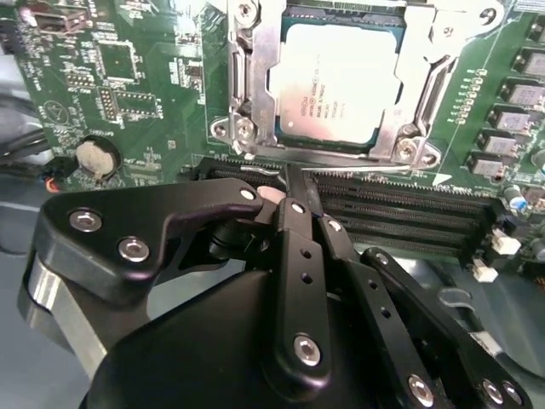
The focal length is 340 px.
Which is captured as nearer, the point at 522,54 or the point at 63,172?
the point at 522,54

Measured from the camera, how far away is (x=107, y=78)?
0.152m

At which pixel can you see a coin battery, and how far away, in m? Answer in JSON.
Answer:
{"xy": [96, 157], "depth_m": 0.173}

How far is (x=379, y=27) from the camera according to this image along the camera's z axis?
0.379 ft

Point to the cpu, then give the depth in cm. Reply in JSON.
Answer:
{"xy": [341, 83], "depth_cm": 12.8}

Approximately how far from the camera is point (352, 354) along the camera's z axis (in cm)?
7.6

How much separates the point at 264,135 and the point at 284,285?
3.43 inches

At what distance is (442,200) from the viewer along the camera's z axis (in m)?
0.159

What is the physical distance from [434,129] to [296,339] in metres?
0.116

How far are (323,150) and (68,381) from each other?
5.54 inches

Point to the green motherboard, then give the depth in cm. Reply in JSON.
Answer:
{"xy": [137, 77], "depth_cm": 14.9}

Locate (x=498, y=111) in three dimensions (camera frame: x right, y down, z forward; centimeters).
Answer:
(8.8, -3.5, 12.9)

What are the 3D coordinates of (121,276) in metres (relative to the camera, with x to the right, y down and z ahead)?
(-0.029, 0.014, 0.064)

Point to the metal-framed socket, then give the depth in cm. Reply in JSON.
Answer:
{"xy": [248, 128], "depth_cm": 14.8}

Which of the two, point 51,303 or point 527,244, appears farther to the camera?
point 527,244

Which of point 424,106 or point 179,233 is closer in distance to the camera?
point 179,233

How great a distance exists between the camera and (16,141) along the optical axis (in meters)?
0.194

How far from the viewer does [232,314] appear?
7.2 cm

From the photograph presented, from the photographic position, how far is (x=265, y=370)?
6.2 centimetres

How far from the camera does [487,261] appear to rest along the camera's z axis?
159 mm

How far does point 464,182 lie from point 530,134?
31mm
